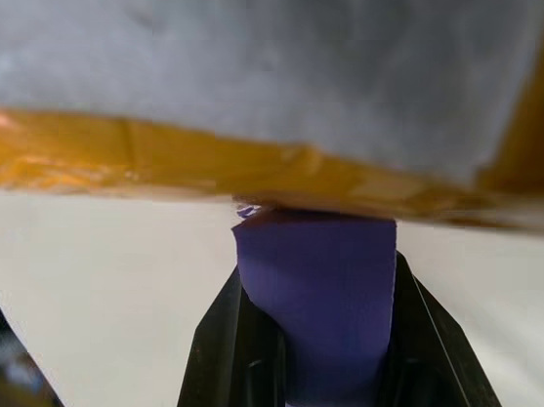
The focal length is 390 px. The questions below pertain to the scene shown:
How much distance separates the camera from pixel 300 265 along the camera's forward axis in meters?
0.065

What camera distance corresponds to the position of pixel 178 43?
0.075 meters

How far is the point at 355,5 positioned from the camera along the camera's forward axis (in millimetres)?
70

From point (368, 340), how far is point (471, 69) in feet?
0.201

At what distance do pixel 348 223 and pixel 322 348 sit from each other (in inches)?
0.86

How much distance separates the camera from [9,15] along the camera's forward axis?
0.243 ft

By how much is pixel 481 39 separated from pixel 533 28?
0.045 ft

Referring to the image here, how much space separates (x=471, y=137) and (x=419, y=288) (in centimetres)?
4.3

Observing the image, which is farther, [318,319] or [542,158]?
[542,158]

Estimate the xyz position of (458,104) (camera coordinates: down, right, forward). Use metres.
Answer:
(-0.022, 0.041, 0.085)

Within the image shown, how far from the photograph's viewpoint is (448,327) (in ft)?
0.209

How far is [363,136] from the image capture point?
81mm

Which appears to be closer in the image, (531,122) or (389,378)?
(389,378)

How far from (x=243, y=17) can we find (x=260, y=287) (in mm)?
49

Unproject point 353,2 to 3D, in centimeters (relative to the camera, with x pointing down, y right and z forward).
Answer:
(-3.6, 1.5, 7.0)

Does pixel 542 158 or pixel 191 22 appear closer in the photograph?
pixel 191 22

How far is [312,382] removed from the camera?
0.204ft

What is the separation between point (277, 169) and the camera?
0.081m

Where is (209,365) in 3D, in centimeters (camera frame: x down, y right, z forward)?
(2.7, -1.0, 6.3)

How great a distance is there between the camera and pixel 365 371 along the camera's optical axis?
0.205 feet

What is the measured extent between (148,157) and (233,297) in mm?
37
